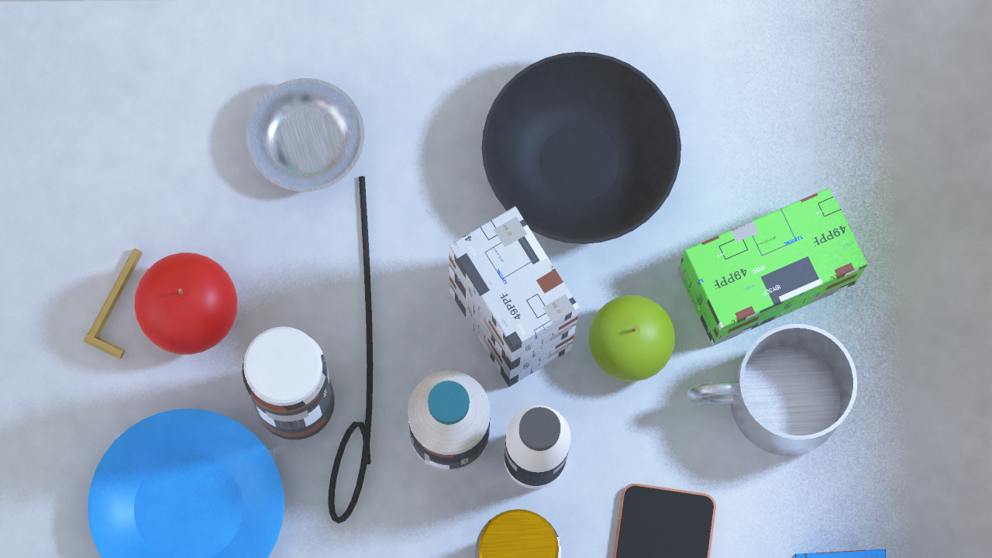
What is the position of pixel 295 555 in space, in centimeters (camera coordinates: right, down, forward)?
(-15.3, 21.1, 201.5)

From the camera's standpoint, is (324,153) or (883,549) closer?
(883,549)

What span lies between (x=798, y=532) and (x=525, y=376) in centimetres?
24.1

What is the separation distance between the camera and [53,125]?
2.090 m

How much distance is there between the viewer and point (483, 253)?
1910mm

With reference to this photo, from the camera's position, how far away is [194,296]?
1.987m

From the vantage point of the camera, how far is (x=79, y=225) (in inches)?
81.57

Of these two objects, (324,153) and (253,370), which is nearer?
(253,370)

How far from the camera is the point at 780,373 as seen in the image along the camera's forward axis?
2.047 meters

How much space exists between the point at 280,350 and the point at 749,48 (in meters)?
0.480

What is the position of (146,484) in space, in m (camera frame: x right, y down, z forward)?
(-0.267, 0.157, 2.022)

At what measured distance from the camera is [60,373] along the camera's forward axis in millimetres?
2045

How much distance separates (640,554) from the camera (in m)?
2.010

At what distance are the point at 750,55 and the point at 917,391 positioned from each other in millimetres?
300

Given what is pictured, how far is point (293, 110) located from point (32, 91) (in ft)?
0.682

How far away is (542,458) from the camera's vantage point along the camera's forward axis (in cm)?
192.3
